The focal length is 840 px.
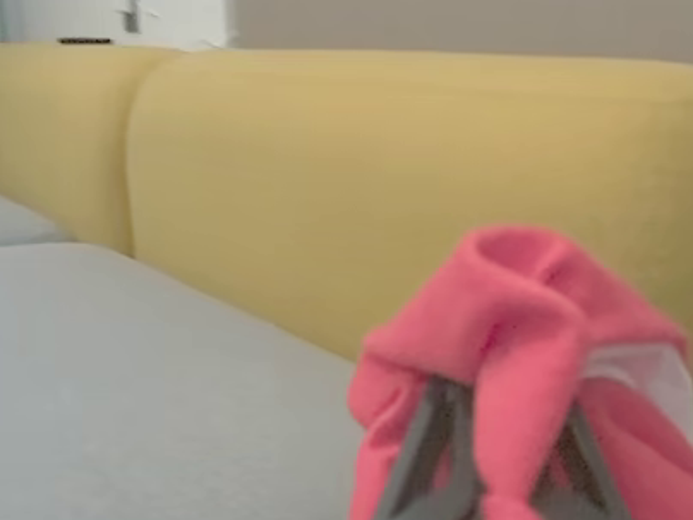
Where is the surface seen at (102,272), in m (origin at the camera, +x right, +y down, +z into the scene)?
(-0.344, 0.021, 1.281)

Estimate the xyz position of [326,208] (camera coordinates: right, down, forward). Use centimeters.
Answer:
(-2.0, -6.0, 103.7)

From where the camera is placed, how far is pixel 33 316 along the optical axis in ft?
3.439

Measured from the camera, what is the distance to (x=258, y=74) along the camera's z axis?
4.022 ft

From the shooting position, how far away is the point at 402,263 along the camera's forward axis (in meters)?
0.913

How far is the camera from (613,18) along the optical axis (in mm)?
1026

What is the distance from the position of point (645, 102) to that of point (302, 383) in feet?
1.398

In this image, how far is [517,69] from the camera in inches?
33.54

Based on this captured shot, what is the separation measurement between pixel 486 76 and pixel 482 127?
78 mm

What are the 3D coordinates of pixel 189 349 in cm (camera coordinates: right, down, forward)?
(-16.6, 9.9, 94.4)

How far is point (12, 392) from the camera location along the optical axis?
0.806 metres

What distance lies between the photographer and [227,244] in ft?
4.158

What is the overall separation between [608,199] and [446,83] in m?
0.271

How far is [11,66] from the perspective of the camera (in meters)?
2.069

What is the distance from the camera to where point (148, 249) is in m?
1.517
